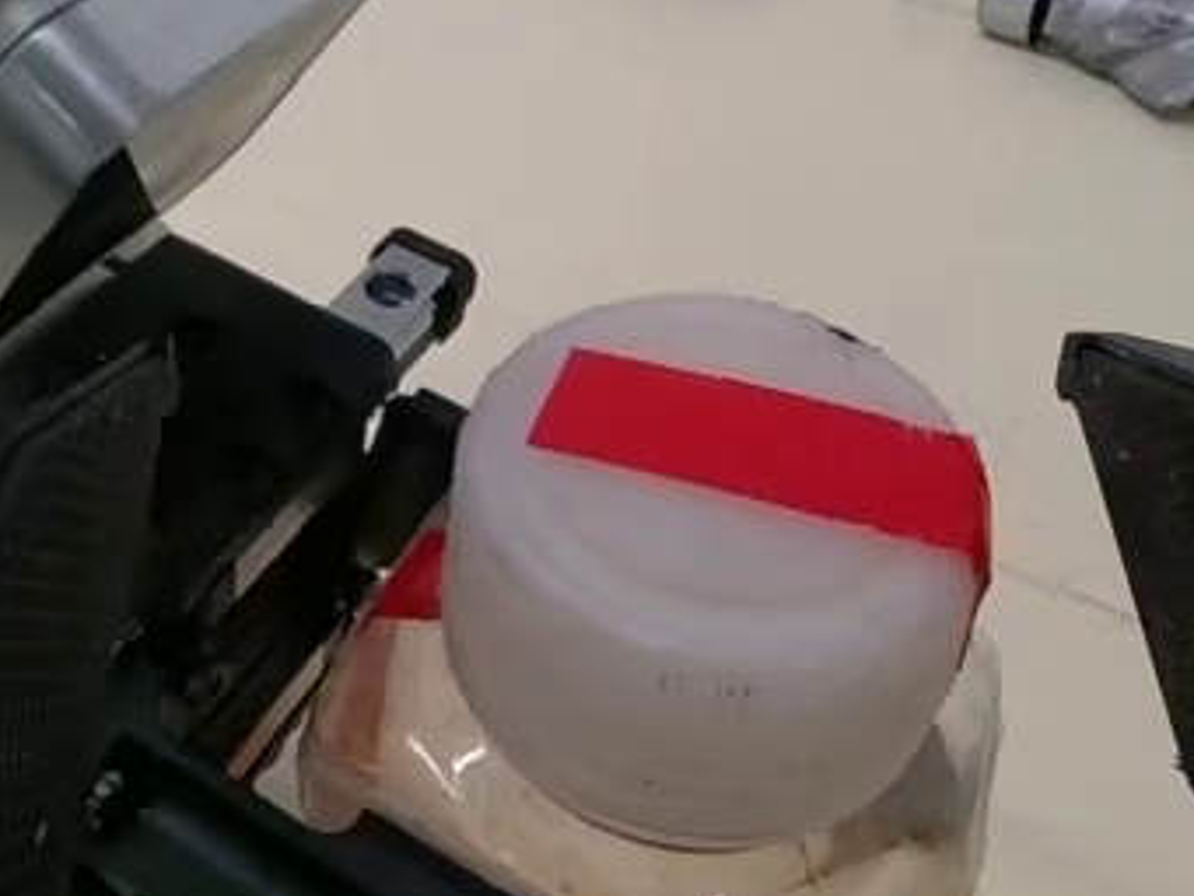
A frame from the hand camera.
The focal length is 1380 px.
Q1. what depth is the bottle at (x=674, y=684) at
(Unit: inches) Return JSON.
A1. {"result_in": 3.8}

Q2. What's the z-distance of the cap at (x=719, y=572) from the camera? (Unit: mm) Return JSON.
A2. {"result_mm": 98}

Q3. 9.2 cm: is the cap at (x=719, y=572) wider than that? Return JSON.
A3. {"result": false}

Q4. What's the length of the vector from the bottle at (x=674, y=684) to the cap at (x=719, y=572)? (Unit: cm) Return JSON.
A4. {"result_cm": 0.8}

